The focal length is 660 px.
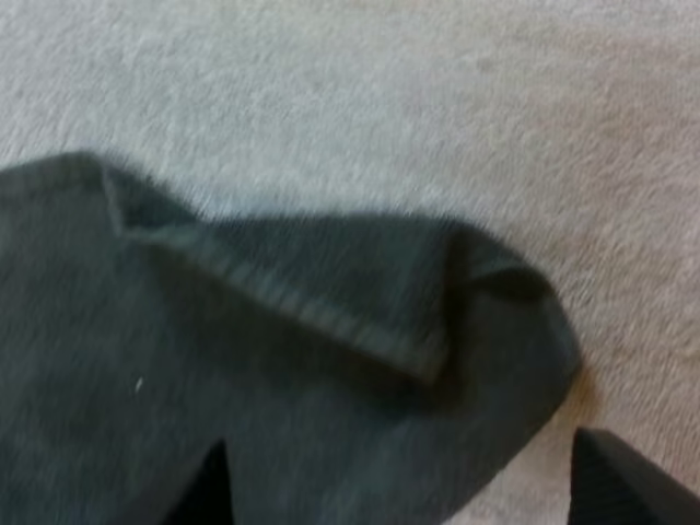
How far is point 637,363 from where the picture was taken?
241 mm

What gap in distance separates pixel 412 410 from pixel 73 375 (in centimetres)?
13.0

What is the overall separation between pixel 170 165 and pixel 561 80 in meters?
0.148

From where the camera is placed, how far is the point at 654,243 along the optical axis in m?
0.241

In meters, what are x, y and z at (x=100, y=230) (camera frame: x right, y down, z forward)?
(-0.098, -0.016, 0.254)

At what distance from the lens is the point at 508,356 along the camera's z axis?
244 mm

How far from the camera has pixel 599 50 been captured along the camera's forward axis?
246 millimetres

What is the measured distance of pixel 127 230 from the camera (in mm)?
253

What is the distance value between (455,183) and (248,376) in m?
0.105

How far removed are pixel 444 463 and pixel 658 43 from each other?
0.171 metres

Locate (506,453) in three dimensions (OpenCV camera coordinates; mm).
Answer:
(54, 65, 241)

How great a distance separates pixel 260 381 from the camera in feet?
0.820

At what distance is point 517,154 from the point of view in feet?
0.805

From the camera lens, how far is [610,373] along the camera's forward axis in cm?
24.2

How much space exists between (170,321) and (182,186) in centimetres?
5.1

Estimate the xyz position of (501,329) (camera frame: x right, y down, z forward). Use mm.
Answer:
(53, 21, 245)

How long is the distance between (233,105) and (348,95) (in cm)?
4.3

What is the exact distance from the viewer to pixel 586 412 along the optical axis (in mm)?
243
